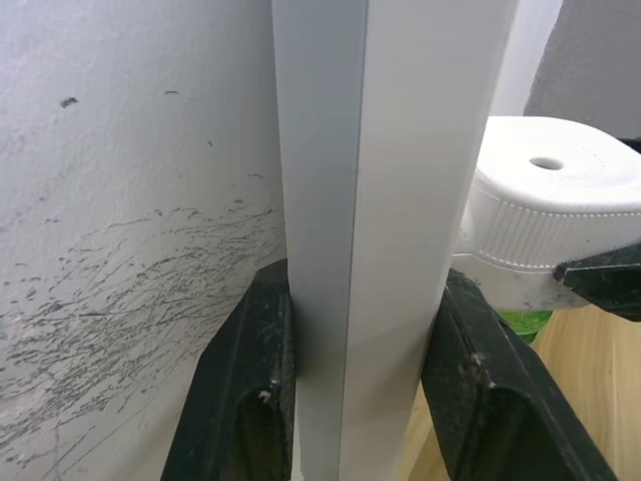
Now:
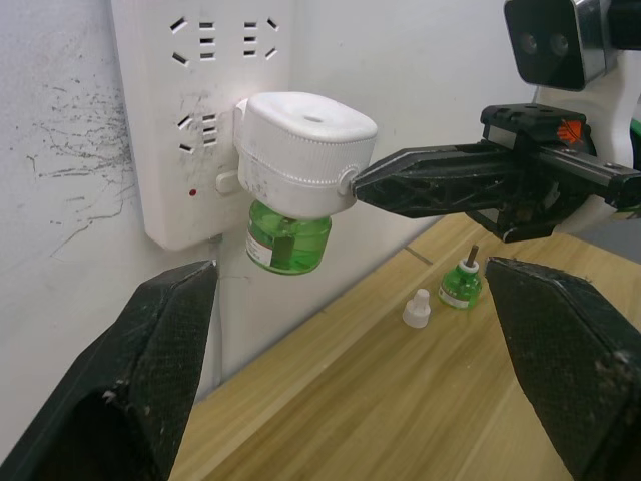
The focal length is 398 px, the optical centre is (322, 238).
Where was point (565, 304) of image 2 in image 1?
on the gripper
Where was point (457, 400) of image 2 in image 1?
out of view
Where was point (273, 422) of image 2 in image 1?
out of view
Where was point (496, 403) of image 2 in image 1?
out of view
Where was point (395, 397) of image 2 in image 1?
out of view
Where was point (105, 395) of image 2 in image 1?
on the gripper
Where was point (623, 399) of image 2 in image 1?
on the gripper
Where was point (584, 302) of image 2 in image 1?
on the gripper
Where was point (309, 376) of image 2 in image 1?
out of view
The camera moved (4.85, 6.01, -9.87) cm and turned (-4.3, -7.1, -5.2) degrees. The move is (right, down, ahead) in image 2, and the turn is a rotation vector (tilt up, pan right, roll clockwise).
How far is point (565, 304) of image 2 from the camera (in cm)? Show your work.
Match in image 1: it moves with the camera, so can't triangulate
Depth by eye ~ 7.2 cm
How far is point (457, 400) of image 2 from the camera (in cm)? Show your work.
Match in image 1: out of view, so can't triangulate
Depth by eye ~ 35.6 cm
